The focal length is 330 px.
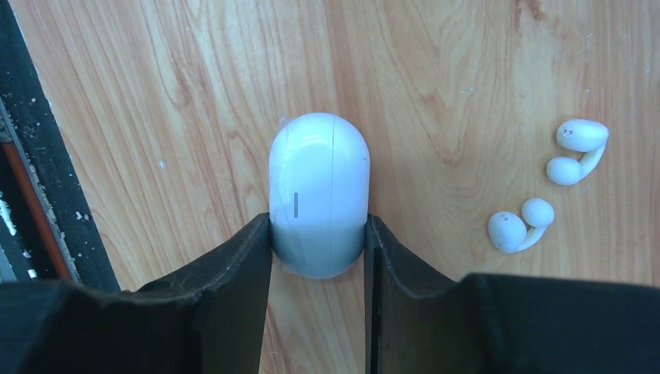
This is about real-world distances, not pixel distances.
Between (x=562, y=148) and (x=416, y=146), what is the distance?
0.213ft

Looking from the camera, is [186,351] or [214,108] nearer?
[186,351]

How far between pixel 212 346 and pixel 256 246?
0.143 feet

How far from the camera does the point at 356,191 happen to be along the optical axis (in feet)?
0.42

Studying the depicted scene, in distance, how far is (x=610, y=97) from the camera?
0.14m

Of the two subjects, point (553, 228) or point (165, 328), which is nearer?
point (165, 328)

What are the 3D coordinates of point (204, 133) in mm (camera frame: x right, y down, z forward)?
(-53, -22, 145)

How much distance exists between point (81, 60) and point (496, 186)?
187 millimetres

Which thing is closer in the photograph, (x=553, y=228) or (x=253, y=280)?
(x=253, y=280)

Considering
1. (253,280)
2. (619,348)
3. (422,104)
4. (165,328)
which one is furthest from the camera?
(422,104)

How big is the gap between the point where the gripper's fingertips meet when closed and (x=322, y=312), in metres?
0.05

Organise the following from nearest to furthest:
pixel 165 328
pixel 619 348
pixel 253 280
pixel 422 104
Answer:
pixel 619 348 < pixel 165 328 < pixel 253 280 < pixel 422 104

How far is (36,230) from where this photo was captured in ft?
0.53

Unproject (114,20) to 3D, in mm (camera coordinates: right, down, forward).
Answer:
(-87, -67, 135)

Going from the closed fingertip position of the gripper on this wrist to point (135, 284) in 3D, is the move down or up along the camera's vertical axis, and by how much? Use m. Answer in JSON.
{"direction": "down", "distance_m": 0.030}

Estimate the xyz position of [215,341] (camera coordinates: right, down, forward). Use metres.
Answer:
(-0.027, 0.039, 0.082)

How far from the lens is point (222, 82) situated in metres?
0.14

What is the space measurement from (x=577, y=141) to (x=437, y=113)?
0.06 m

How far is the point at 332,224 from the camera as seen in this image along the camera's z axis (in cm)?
12.7

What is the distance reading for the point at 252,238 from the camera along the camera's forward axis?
11.7cm

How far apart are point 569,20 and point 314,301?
0.17 meters

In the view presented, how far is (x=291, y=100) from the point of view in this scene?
0.14 meters

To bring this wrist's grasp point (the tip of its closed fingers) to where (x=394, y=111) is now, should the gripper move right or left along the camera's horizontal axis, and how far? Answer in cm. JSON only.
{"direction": "right", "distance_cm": 3.5}

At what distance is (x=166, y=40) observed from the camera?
0.448ft

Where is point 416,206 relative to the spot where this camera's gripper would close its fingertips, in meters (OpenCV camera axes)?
(0.047, -0.008, 0.003)

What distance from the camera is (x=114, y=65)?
0.455 feet

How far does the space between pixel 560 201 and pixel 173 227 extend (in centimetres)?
17.8
